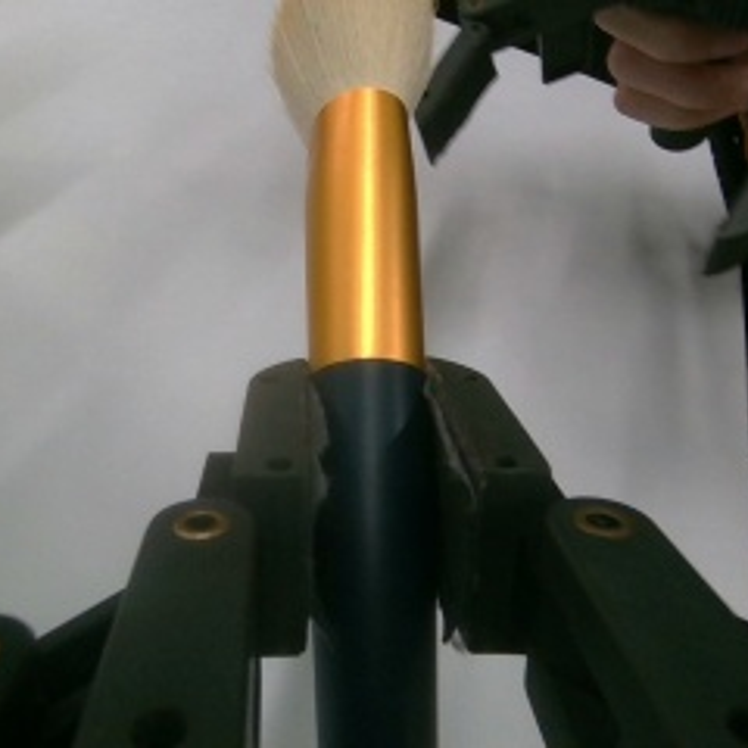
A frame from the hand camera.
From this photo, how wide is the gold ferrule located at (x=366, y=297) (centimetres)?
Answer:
1.4 centimetres
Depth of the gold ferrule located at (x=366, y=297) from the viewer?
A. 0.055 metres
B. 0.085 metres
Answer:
B. 0.085 metres
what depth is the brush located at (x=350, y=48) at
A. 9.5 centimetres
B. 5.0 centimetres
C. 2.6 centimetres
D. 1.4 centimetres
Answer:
A. 9.5 centimetres
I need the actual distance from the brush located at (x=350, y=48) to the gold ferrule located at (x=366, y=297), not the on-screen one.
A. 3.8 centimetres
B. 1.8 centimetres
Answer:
A. 3.8 centimetres
